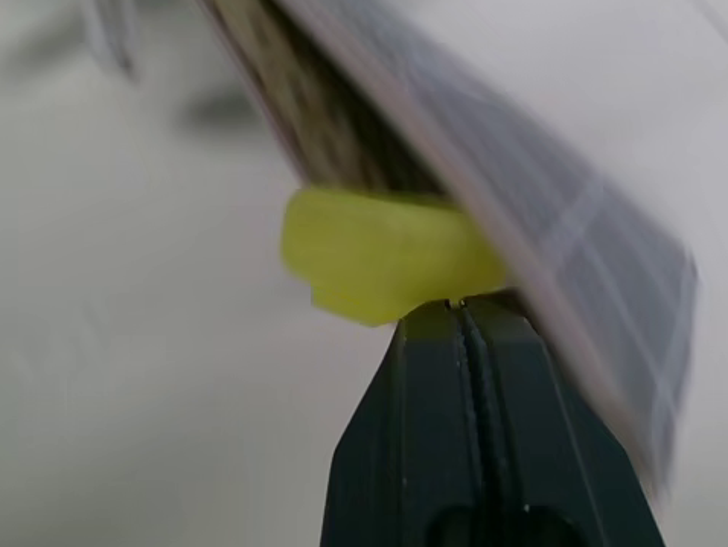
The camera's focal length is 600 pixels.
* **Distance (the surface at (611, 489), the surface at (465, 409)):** 1.7 centimeters
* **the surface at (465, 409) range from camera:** 6.6 centimeters
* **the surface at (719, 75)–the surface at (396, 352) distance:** 24.5 centimeters
